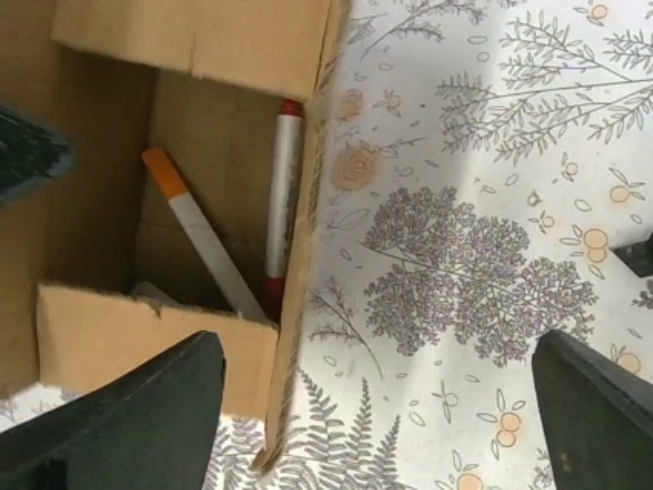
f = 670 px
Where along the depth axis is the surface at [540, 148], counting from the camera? The camera is 33.0 cm from the surface at [540, 148].
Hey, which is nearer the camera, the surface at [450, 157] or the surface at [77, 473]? The surface at [77, 473], I think.
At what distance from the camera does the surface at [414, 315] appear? Roughly 34.6 cm.
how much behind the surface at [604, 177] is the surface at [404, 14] 7.9 cm behind.
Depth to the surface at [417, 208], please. Approximately 35.8 cm.
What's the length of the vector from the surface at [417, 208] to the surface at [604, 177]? That's roughly 9.8 cm.
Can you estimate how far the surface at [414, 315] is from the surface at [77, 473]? That's roughly 27.4 cm.
